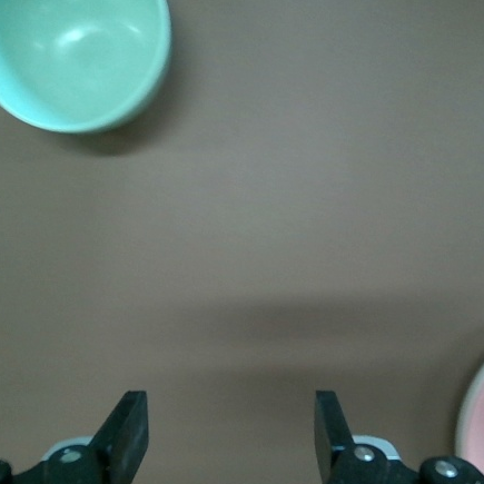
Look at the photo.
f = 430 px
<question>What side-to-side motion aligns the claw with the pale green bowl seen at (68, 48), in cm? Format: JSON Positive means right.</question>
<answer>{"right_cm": -13.4}</answer>
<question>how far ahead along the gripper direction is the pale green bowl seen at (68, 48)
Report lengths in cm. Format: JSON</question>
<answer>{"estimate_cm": 18.1}</answer>
